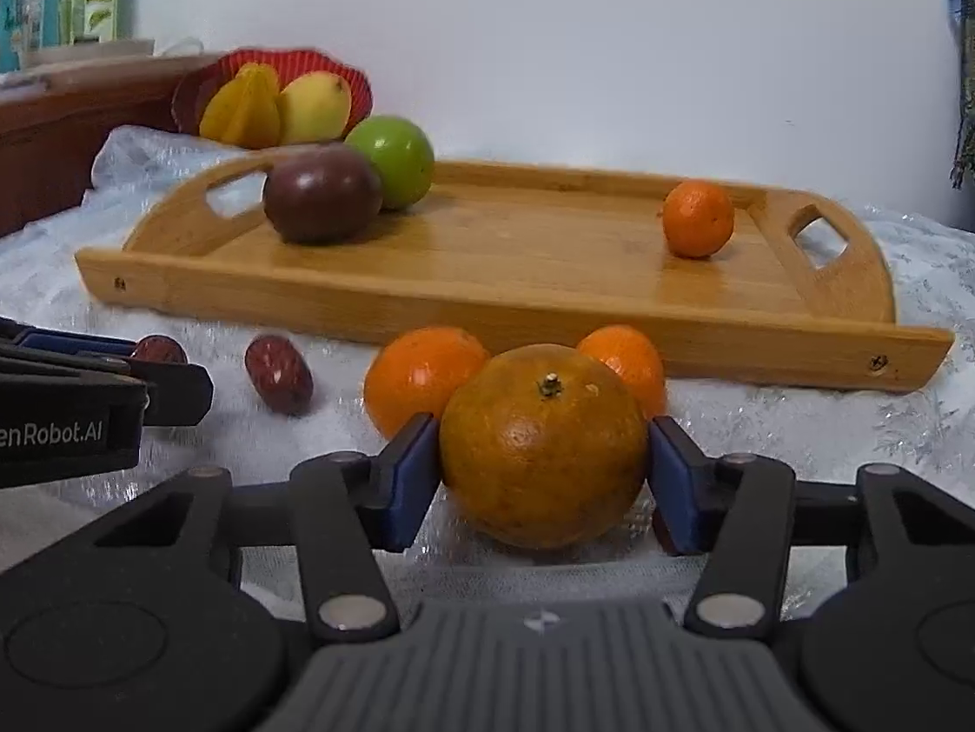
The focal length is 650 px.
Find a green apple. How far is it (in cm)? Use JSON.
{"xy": [396, 158], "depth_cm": 37.2}
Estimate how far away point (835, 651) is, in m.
0.048
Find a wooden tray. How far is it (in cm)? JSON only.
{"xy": [552, 274], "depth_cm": 30.5}
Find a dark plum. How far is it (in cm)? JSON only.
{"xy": [321, 202], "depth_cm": 31.4}
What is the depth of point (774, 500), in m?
0.082
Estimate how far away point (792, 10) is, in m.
0.675
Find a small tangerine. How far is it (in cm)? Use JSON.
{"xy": [699, 218], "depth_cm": 32.0}
